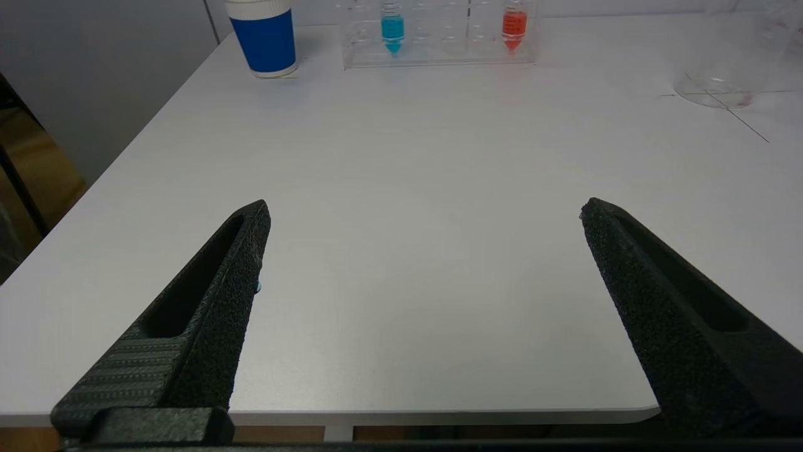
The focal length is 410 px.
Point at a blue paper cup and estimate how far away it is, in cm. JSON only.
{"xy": [277, 46], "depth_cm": 47.5}
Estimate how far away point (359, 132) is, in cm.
39.4
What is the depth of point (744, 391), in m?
0.06
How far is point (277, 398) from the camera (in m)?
0.21
